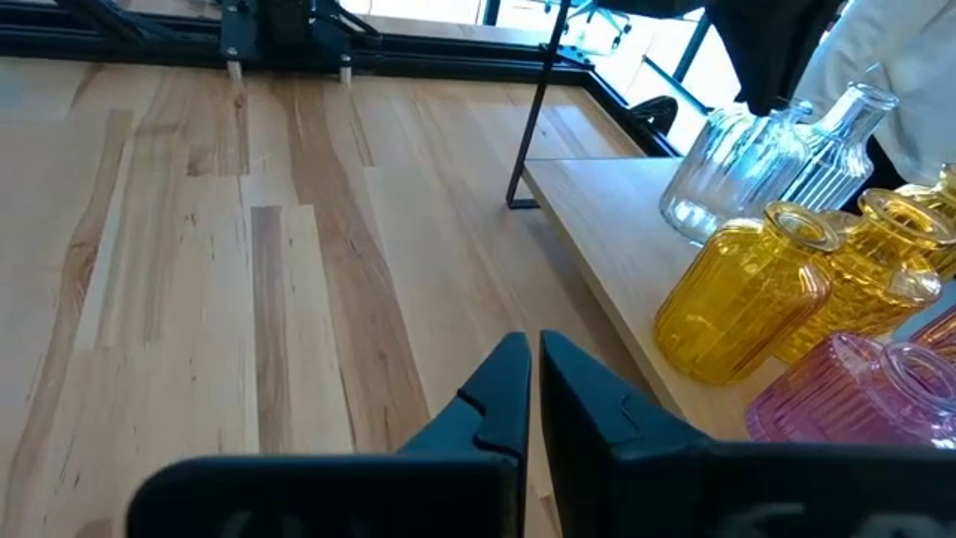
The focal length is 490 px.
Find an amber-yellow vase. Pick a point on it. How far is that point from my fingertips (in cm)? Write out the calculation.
Where the fingertips would meet: pixel (535, 351), depth ≈ 10.9 cm
Amber-yellow vase: pixel (752, 290), depth ≈ 23.1 cm
Forward = object depth - fingertip depth = 23.1 - 10.9 = 12.2 cm
Right of the fingertips ≈ 11.5 cm
Down from the fingertips ≈ -0.8 cm
Distance = √(forward² + right² + down²) = √(12.2² + 11.5² + (-0.8)²) = 16.8 cm
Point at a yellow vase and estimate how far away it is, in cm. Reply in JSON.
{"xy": [888, 284], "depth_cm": 24.9}
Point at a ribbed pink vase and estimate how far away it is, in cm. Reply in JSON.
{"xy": [864, 393], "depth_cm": 20.1}
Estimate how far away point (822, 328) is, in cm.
27.2
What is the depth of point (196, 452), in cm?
23.2
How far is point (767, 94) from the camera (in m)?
0.259
